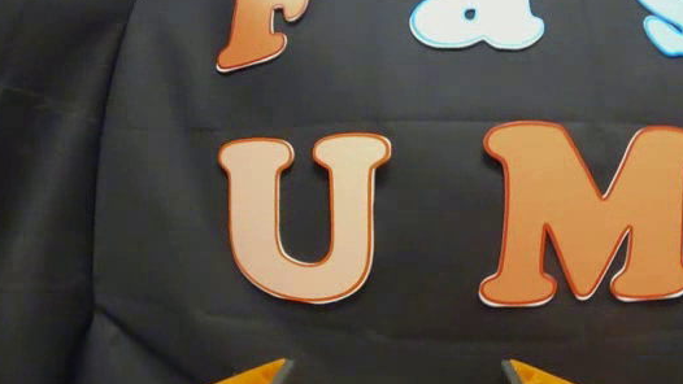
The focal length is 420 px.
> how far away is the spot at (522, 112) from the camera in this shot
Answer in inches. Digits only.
23.6
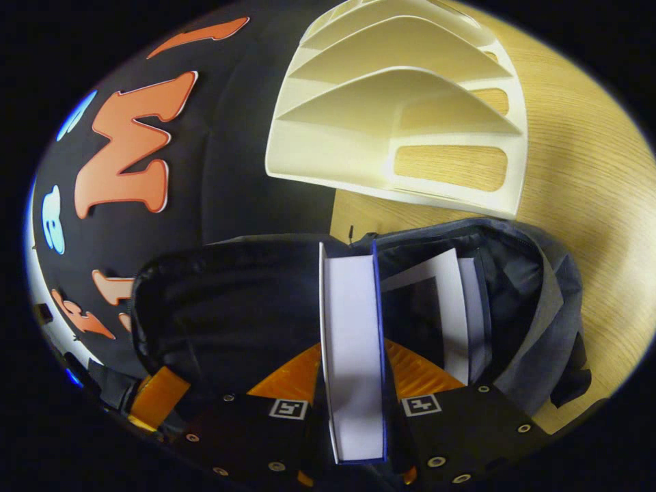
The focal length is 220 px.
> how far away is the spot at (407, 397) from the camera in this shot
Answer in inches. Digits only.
2.6
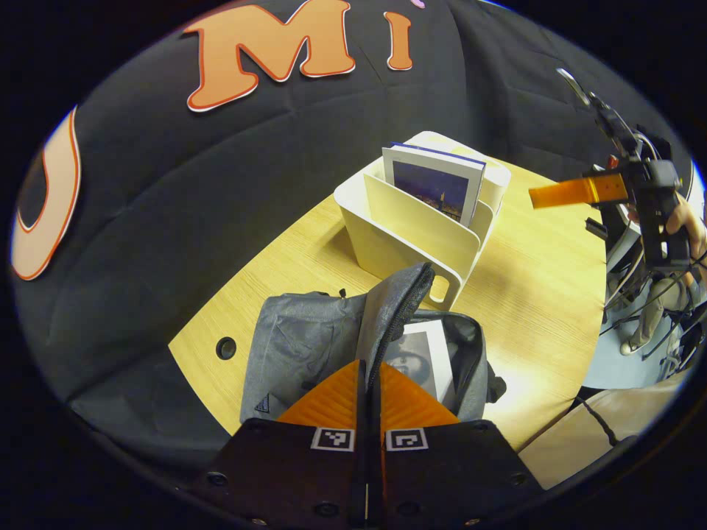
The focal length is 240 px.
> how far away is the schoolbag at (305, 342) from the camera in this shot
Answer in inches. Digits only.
15.0
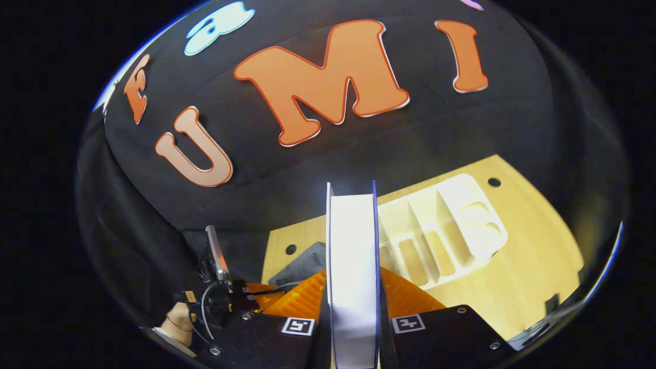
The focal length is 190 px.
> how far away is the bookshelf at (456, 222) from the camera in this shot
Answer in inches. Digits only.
14.0
